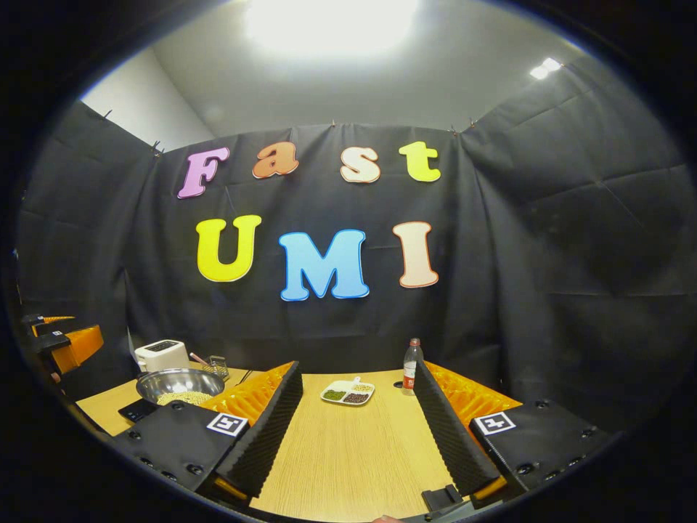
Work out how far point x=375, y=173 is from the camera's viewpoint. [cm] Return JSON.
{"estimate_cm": 105.8}
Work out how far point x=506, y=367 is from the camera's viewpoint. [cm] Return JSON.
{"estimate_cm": 65.2}
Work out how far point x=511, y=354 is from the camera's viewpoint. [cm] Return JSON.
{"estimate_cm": 63.9}
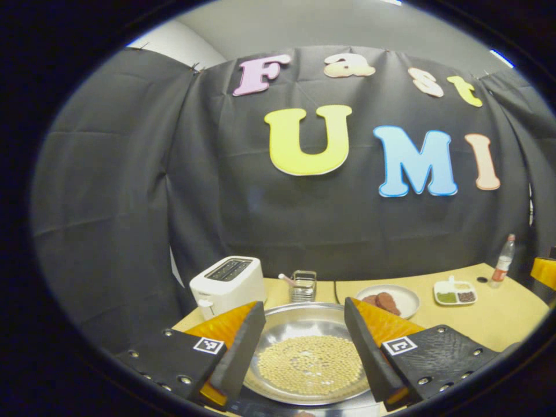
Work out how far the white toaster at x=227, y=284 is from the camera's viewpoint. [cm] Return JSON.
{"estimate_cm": 40.7}
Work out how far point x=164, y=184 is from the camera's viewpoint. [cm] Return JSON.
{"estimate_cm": 78.4}
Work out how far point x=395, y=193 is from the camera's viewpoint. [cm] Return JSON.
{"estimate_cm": 59.4}
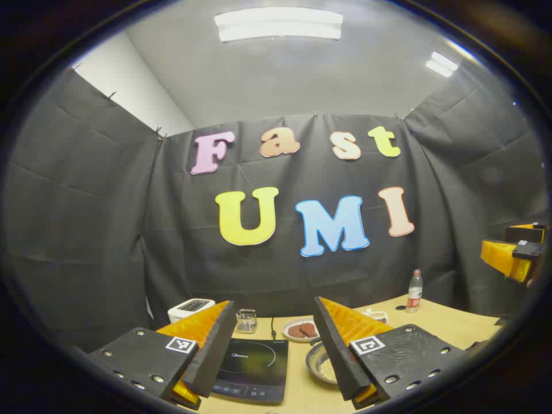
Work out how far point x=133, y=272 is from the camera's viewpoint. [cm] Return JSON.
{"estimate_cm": 75.7}
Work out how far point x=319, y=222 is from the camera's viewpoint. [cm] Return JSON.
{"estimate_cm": 93.5}
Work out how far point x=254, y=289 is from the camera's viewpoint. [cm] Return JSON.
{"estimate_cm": 86.6}
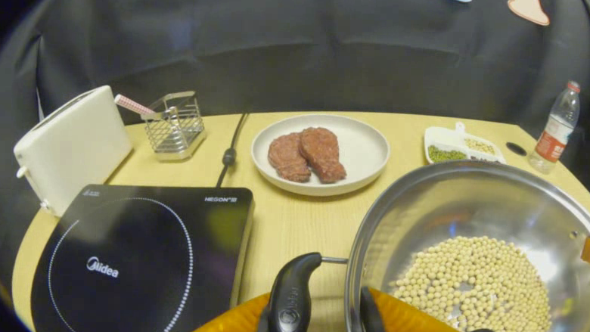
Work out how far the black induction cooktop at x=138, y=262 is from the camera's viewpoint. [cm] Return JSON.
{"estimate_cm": 17.1}
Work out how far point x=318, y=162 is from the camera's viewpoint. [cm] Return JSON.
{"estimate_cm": 33.0}
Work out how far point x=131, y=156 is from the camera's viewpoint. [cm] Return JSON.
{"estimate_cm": 45.3}
